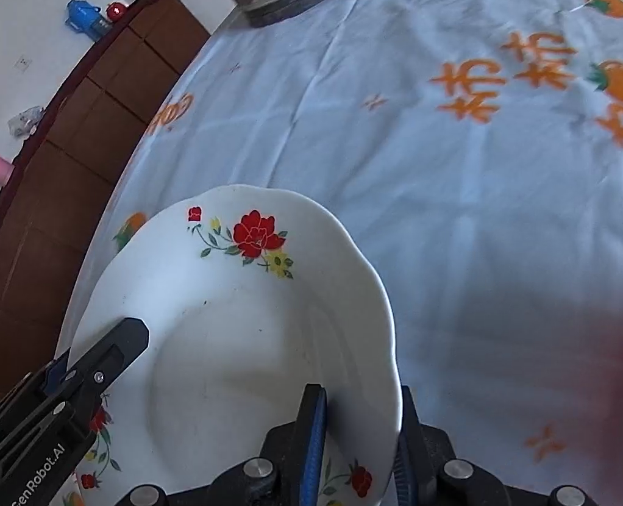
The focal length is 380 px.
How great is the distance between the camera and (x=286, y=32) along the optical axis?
0.435 meters

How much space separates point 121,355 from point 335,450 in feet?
0.370

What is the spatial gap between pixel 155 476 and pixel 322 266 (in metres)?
0.131

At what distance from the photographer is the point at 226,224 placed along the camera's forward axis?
162 millimetres

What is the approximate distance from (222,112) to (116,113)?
5.911ft

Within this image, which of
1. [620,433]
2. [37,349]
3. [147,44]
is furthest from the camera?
[147,44]

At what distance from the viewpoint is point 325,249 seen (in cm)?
13.1

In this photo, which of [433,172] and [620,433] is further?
[433,172]

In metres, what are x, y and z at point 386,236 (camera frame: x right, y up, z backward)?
(0.048, 0.011, -0.237)

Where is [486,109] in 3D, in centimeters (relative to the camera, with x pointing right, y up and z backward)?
(12.6, 11.1, -24.3)

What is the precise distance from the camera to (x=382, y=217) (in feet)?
0.802

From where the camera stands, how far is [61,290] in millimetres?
1640

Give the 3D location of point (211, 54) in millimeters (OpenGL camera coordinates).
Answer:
(-164, 317, -521)

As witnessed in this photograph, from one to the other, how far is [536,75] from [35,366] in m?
2.172

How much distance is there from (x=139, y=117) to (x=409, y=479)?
2.273 m

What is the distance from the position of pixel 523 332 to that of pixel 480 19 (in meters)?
0.305

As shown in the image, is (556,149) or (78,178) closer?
(556,149)

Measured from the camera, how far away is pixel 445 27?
0.305 meters

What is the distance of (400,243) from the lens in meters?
0.230

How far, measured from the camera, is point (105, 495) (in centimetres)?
13.4

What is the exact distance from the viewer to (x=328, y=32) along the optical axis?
0.388m

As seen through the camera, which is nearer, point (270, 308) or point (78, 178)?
point (270, 308)

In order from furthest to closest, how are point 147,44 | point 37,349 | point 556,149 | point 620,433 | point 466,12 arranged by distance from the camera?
point 147,44
point 37,349
point 466,12
point 556,149
point 620,433
